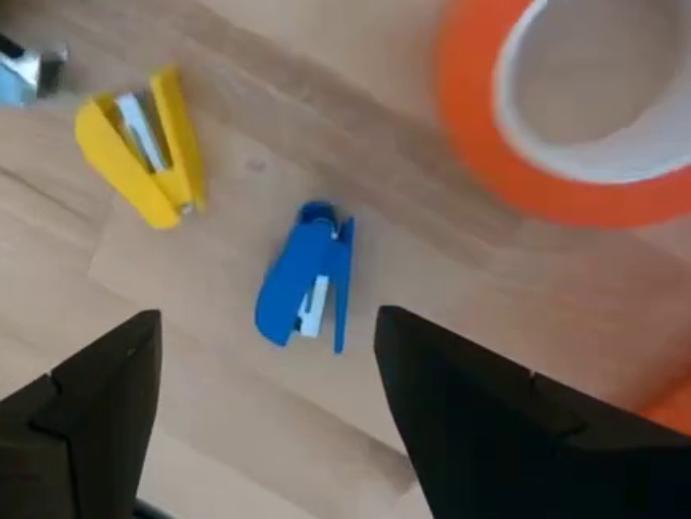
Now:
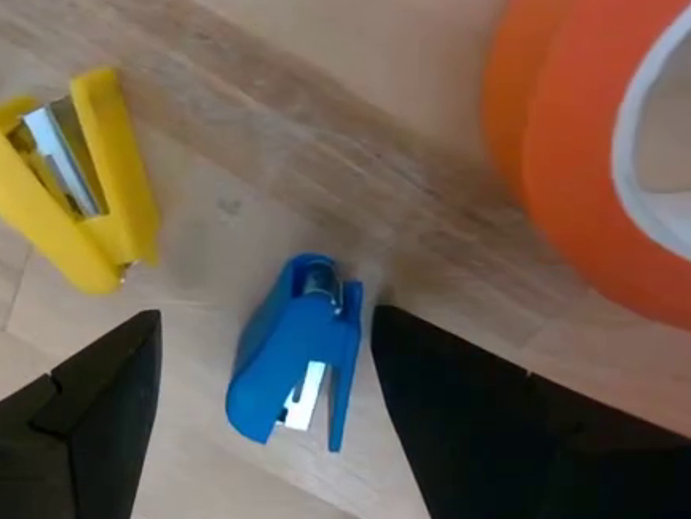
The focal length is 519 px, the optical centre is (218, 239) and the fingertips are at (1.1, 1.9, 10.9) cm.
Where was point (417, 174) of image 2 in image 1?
[391, 138]
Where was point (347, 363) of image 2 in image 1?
[343, 275]
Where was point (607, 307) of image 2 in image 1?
[548, 235]
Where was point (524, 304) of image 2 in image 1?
[479, 236]
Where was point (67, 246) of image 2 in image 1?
[143, 191]
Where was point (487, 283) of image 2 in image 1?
[449, 220]
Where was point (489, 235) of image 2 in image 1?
[447, 182]
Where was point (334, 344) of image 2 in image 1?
[334, 260]
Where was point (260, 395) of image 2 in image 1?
[280, 307]
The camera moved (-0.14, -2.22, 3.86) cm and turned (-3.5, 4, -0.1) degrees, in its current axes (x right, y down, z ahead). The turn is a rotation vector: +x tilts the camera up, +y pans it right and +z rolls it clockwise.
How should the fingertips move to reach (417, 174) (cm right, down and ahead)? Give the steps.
In image 1: (391, 138)
Lens distortion: small
Without the rotation = (391, 138) rotated by (3.5, -4, 0.1) degrees = (354, 107)
Parallax in y = 107 - 174 = -67 px
Pixels from centre = 107 - 239 = -132 px
Depth = (focal length · move down - pixels from centre · move ahead) / parallax = (519 · (-2.22) - (-132) · 3.86) / (-67) = (-1152.18 - (-509.52)) / (-67) = -642.66 / (-67) = 9.6 cm
Right of the camera = (x - centre x) · depth / focal length = (417 - 218) · 9.6 / 519 = 3.7 cm
Down from the camera = (y - centre y) · depth / focal length = (174 - 239) · 9.6 / 519 = -1.2 cm
Offset = (right, down, depth) - fingertips = (3.7, -1.2, 9.6) - (1.1, 1.9, 10.9) = (2.6, -3.1, -1.3) cm
Is that point where the fingertips would close? no
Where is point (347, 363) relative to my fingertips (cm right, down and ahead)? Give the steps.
In image 1: (343, 275)
Lens distortion: small
Without the rotation = (343, 275) rotated by (3.5, -4, 0.1) degrees = (305, 243)
Parallax in y = 243 - 363 = -120 px
Pixels from centre = 243 - 239 = 4 px
Depth = (focal length · move down - pixels from centre · move ahead) / parallax = (519 · (-2.22) - 4 · 3.86) / (-120) = (-1152.18 - 15.44) / (-120) = -1167.62 / (-120) = 9.7 cm
Right of the camera = (x - centre x) · depth / focal length = (347 - 218) · 9.7 / 519 = 2.4 cm
Down from the camera = (y - centre y) · depth / focal length = (363 - 239) · 9.7 / 519 = 2.3 cm
Offset = (right, down, depth) - fingertips = (2.4, 2.3, 9.7) - (1.1, 1.9, 10.9) = (1.3, 0.4, -1.2) cm
Is that point where the fingertips would close? yes
